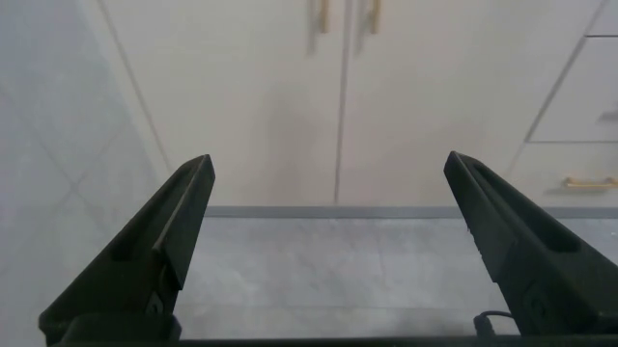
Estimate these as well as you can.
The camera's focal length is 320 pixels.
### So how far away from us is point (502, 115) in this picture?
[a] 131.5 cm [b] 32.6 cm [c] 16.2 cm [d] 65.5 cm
d

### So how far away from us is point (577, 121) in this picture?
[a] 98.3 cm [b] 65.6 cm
b

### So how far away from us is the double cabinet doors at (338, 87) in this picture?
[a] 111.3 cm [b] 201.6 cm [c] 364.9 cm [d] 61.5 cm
d

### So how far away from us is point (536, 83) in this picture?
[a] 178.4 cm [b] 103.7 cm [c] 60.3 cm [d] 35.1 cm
c

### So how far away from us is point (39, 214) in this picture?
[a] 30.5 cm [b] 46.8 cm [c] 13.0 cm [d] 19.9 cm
b

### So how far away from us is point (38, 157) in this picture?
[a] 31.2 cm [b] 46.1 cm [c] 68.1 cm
b

